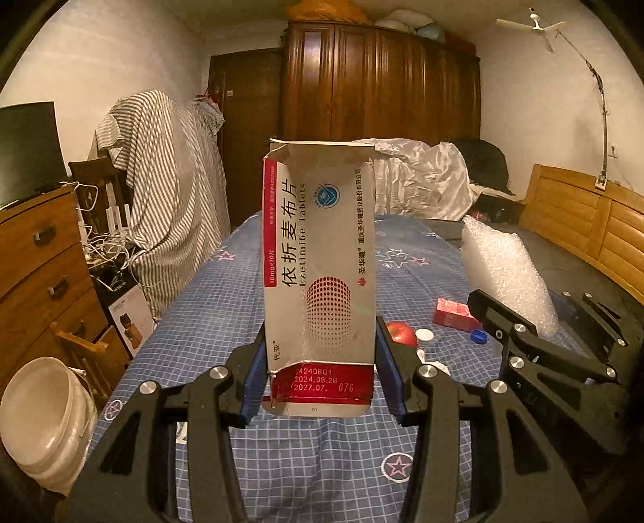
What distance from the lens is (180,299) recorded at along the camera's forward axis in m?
0.455

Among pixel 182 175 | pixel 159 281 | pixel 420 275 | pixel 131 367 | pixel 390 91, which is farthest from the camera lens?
pixel 390 91

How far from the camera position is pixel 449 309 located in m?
0.446

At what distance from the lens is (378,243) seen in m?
0.852

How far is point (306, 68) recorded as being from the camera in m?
1.531

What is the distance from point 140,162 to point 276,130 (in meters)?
1.543

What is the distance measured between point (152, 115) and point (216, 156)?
37.88 inches

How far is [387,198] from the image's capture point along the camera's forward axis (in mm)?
1495

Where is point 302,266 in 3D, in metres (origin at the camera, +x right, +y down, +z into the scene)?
(-0.010, -0.001, 0.107)

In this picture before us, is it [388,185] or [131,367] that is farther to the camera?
[388,185]

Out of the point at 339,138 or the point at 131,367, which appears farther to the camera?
the point at 339,138

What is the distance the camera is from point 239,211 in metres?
2.408

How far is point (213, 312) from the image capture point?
43.1 cm

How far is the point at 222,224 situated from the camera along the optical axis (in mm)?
1856

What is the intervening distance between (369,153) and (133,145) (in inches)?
56.21

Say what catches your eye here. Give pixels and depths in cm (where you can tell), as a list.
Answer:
- blue checked bed [226, 322]: 41.2 cm
- white bucket [44, 419]
- striped cloth [169, 200]: 104.4 cm
- white cap [424, 334]: 40.9 cm
- foam [504, 277]: 12.9 cm
- blue cap [478, 336]: 39.6 cm

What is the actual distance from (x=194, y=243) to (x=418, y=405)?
4.665 feet

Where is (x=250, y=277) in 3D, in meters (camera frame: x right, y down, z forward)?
(-0.176, 0.021, 0.566)
